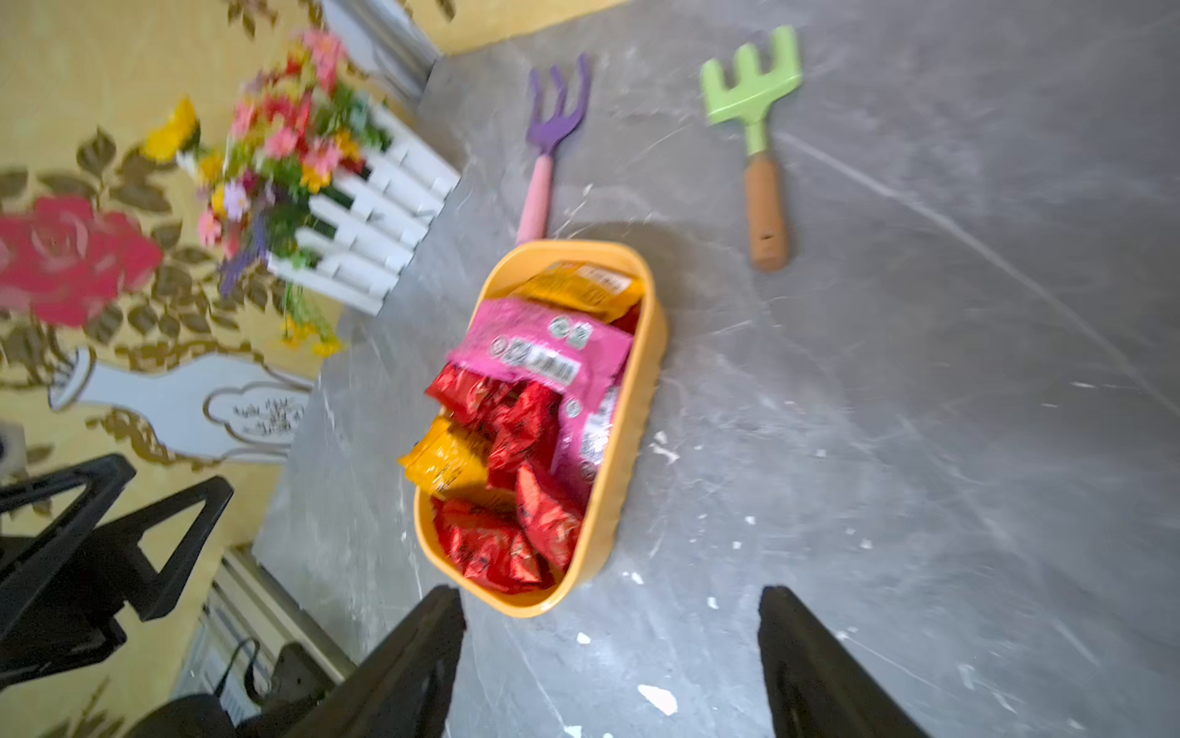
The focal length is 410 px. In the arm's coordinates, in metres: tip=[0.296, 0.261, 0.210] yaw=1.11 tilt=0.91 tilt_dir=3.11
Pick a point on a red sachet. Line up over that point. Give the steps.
Red sachet: at (481, 536)
Where the gripper would land: (753, 559)
Offset right in the image ≈ -0.162 m
Offset up in the image ≈ 0.010 m
Image right, in the arm's axes = (cos(yaw), sin(yaw)) = (cos(1.11), sin(1.11)) = (0.445, 0.896)
Image up, in the arm's axes = (-sin(yaw), cos(yaw)) = (-0.896, 0.445)
Move = offset right × image right + offset up × image up = -0.162 × (0.445, 0.896) + 0.010 × (-0.896, 0.445) = (-0.081, -0.141) m
Goal = tip + move = (0.296, 0.261) + (-0.081, -0.141) = (0.215, 0.120) m
Distance to move = √((-0.081)² + (-0.141)²) = 0.163 m
Lined up before the move (within 0.02 m)? 0.163 ≥ 0.02, so no
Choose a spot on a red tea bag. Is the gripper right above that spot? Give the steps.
Red tea bag: at (526, 428)
Where the gripper would land: (753, 559)
Offset right in the image ≈ -0.138 m
Offset up in the image ≈ 0.079 m
Image right, in the arm's axes = (cos(yaw), sin(yaw)) = (cos(1.11), sin(1.11)) = (0.445, 0.896)
Image up, in the arm's axes = (-sin(yaw), cos(yaw)) = (-0.896, 0.445)
Move = offset right × image right + offset up × image up = -0.138 × (0.445, 0.896) + 0.079 × (-0.896, 0.445) = (-0.132, -0.088) m
Goal = tip + move = (0.296, 0.261) + (-0.132, -0.088) = (0.164, 0.173) m
Distance to move = √((-0.132)² + (-0.088)²) = 0.159 m
Lined up (within 0.02 m)? 0.159 ≥ 0.02, so no
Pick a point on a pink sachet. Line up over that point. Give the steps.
Pink sachet: at (534, 342)
Where the gripper would land: (753, 559)
Offset right in the image ≈ -0.114 m
Offset up in the image ≈ 0.126 m
Image right, in the arm's axes = (cos(yaw), sin(yaw)) = (cos(1.11), sin(1.11)) = (0.445, 0.896)
Image up, in the arm's axes = (-sin(yaw), cos(yaw)) = (-0.896, 0.445)
Move = offset right × image right + offset up × image up = -0.114 × (0.445, 0.896) + 0.126 × (-0.896, 0.445) = (-0.164, -0.046) m
Goal = tip + move = (0.296, 0.261) + (-0.164, -0.046) = (0.132, 0.215) m
Distance to move = √((-0.164)² + (-0.046)²) = 0.170 m
Lined up before the move (within 0.02 m)? 0.170 ≥ 0.02, so no
